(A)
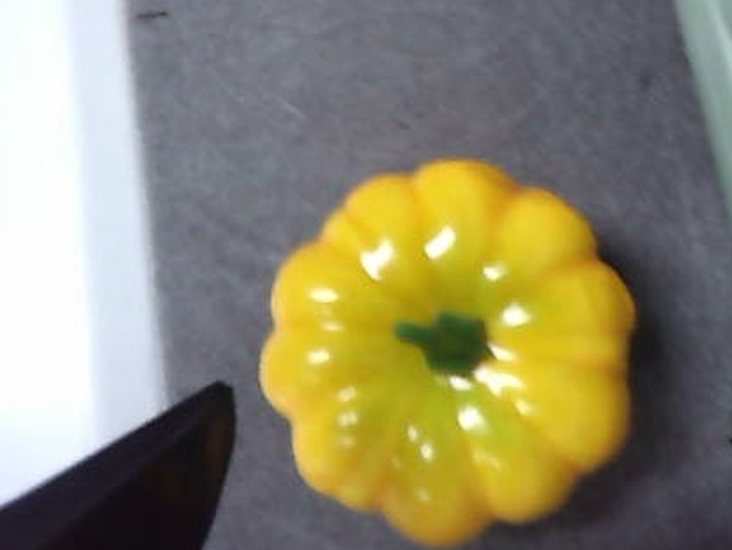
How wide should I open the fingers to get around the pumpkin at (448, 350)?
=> 7.6cm
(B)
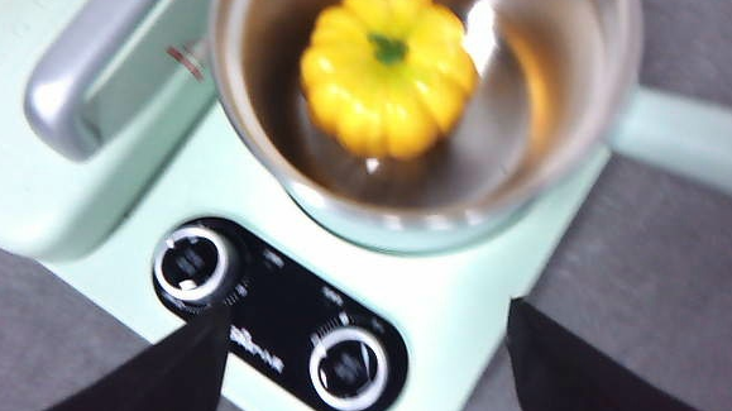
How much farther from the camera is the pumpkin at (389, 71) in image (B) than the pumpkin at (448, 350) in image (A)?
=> 8.6cm
